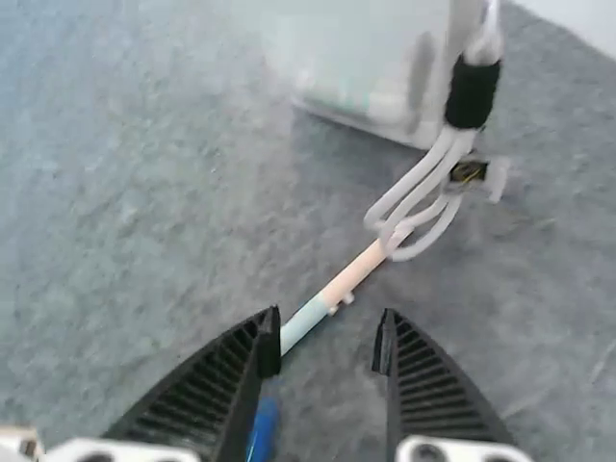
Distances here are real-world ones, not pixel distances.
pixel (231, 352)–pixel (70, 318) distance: 18.5 centimetres
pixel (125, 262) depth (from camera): 26.4 centimetres
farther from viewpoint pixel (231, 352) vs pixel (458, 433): pixel (231, 352)
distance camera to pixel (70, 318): 24.7 centimetres
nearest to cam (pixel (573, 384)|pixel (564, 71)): pixel (573, 384)
